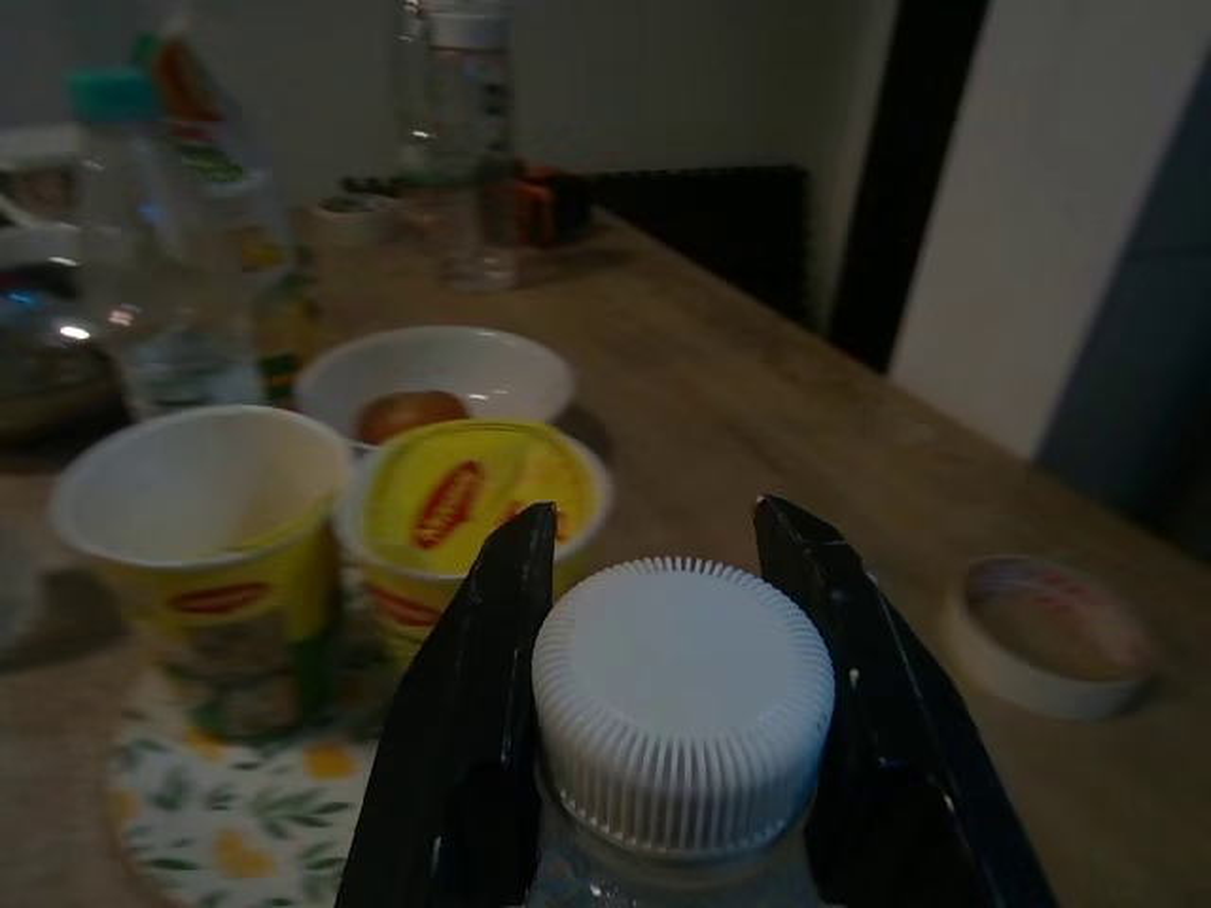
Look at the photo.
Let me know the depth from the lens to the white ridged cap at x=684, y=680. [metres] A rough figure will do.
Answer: Depth: 0.07 m.
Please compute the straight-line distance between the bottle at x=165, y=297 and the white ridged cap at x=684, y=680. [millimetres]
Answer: The distance is about 340 mm.
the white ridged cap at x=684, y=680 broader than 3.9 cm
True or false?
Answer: False.
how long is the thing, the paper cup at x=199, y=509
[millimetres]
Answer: 116 mm.
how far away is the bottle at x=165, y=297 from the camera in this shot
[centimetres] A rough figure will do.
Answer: Estimated at 33 cm.
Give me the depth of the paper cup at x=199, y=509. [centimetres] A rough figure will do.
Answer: Close to 29 cm.
